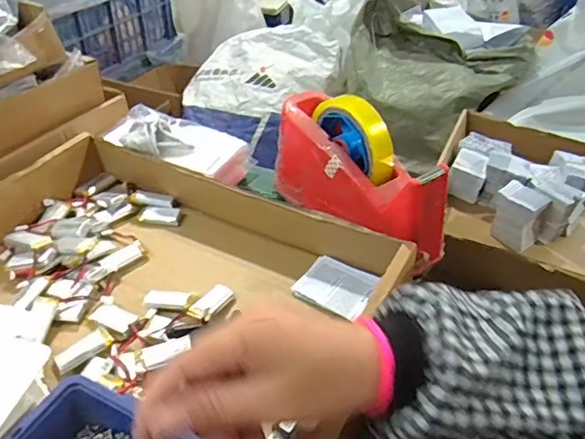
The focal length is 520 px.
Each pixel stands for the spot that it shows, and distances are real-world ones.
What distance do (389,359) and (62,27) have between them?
4.705ft

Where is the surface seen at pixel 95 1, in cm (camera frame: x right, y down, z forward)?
(-50.1, -56.0, 136.3)

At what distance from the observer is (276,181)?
57.3 centimetres

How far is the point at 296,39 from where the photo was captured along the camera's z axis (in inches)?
50.51

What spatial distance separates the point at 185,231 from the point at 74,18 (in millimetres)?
1149

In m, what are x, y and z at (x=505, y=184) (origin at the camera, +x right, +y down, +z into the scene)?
(0.322, -0.053, 0.763)

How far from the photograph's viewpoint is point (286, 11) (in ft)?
6.551

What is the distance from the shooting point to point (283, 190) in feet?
1.845

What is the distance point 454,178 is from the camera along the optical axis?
0.796 meters

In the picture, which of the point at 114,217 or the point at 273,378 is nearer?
the point at 273,378

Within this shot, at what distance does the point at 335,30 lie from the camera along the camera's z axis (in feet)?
5.382

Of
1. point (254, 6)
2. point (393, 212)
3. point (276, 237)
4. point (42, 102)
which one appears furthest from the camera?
point (254, 6)

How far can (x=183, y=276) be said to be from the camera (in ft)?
1.597

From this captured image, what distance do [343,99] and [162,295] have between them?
0.239 metres

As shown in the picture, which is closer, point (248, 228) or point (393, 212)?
point (393, 212)

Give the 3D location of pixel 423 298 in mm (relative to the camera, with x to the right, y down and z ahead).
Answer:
(72, 43, 279)

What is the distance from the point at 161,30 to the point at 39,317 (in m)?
1.435

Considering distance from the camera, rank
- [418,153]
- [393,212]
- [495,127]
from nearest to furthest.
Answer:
[393,212] < [495,127] < [418,153]

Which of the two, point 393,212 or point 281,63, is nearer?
point 393,212

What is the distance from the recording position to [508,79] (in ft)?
4.159

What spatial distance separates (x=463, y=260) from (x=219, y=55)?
920mm

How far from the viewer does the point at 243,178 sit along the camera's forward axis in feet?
1.977

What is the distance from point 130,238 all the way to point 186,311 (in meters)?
0.119
